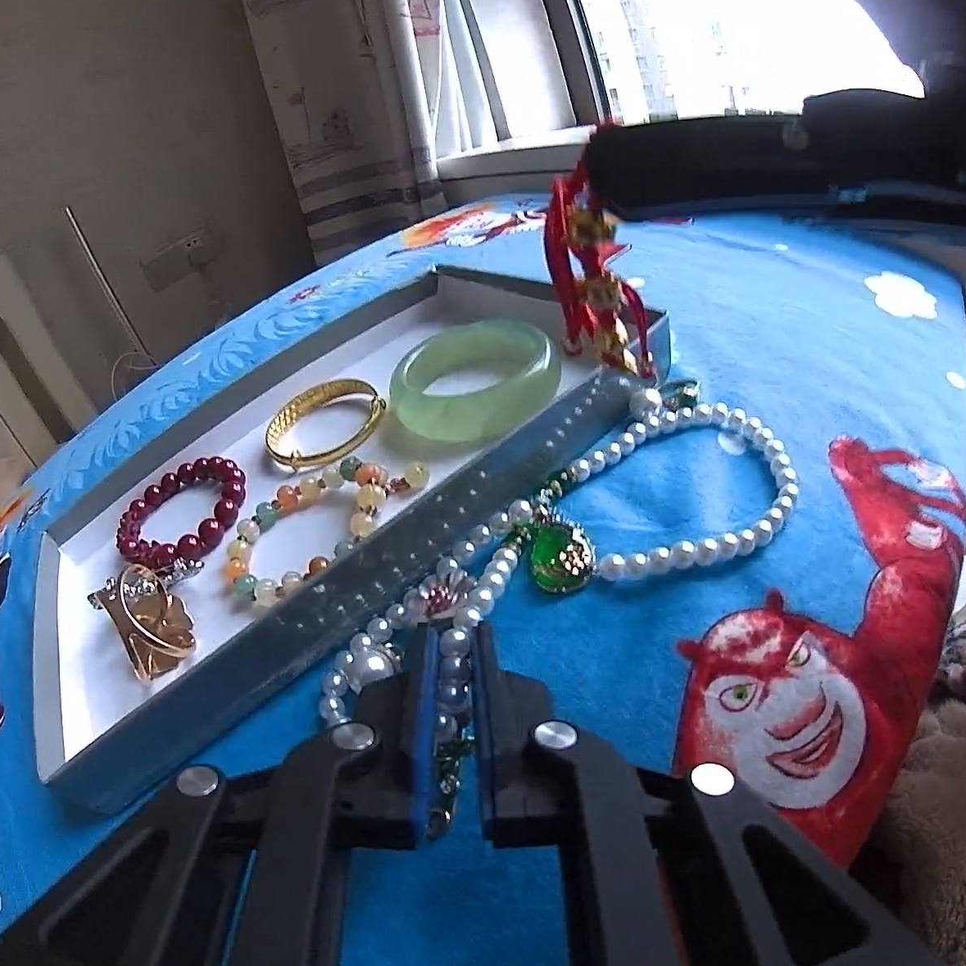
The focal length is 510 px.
The breadth of the green pendant at (563, 558) is about 2.0cm.
Seen from the camera, the blue cartoon-printed bedspread at (832, 337) lies at a depth of 20.2cm.
The tray at (112, 736) and the blue cartoon-printed bedspread at (832, 337) sit about 35.3cm from each other.
The camera's distance to the green pendant at (563, 558) comes out to 15.1cm.
